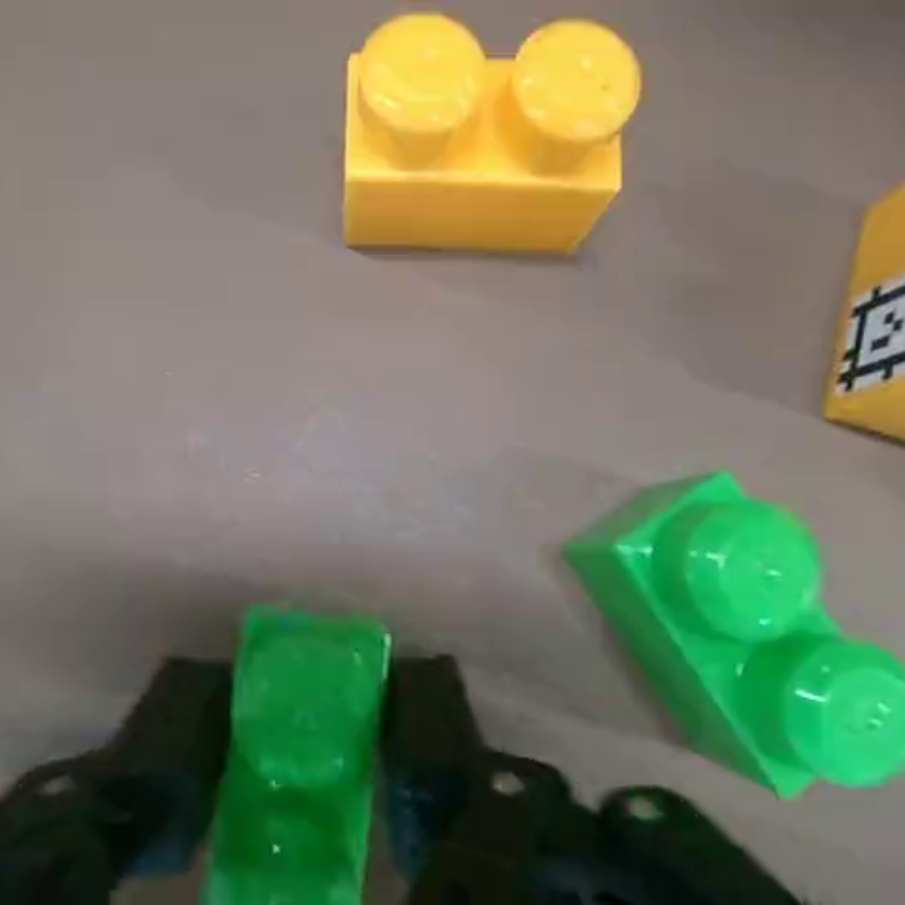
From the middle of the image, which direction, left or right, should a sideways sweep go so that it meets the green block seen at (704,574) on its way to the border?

right

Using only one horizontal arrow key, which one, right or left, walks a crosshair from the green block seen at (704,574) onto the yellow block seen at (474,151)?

left

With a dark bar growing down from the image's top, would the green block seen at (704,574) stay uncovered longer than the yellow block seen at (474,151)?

yes

